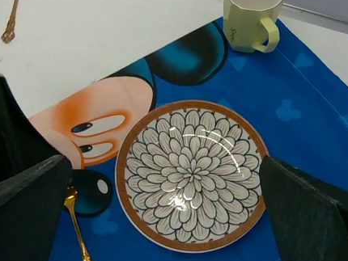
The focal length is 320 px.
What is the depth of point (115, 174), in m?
0.42
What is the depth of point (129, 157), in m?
0.44
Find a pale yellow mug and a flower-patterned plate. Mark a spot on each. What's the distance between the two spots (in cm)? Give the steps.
Pale yellow mug: pixel (254, 1), depth ≈ 47.1 cm
Flower-patterned plate: pixel (190, 174), depth ≈ 44.1 cm
Offset in the image plane ≈ 27.0 cm
Depth offset = 47.1 − 44.1 = 3.0 cm
Total distance = √(offset in the image plane² + depth offset²) = √(27.0² + 3.0²) = 27.2 cm
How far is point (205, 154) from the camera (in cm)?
45.3
